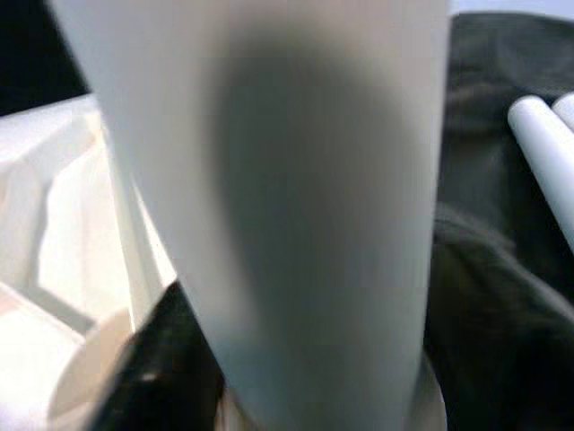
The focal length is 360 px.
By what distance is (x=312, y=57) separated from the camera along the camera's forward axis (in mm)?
52

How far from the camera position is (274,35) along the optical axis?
0.167ft

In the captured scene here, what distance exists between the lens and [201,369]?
59 mm

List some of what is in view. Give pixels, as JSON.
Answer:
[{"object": "leg", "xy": [297, 197]}]

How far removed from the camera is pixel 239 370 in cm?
6.1

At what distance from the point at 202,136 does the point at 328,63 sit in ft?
0.07

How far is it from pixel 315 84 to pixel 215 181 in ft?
0.07

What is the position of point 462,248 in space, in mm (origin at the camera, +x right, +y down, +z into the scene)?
(32, 7, 66)

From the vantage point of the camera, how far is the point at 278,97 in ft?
0.17

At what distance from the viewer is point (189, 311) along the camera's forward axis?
6.2 centimetres

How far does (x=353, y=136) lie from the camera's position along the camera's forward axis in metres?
0.06

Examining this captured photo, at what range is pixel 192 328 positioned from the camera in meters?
0.06

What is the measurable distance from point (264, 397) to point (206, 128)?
0.147ft

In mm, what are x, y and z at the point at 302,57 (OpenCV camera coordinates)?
(2, -22, 52)
